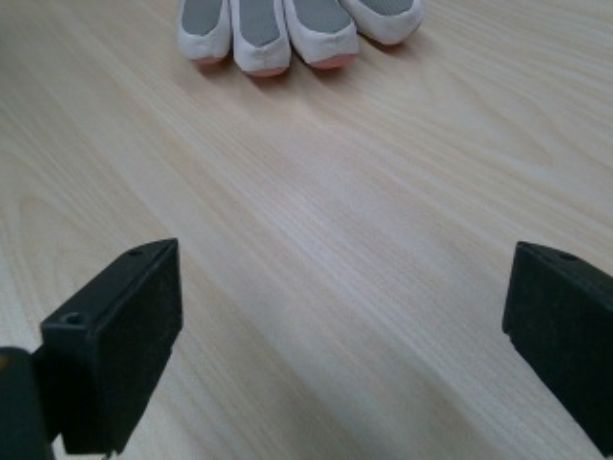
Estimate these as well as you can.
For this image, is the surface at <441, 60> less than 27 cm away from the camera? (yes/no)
Yes

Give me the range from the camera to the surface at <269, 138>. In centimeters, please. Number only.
18.7

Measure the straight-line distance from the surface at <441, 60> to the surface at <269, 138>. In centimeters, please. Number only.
9.9

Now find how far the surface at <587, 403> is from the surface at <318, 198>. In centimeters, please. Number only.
11.3

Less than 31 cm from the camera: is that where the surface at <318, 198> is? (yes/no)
Yes

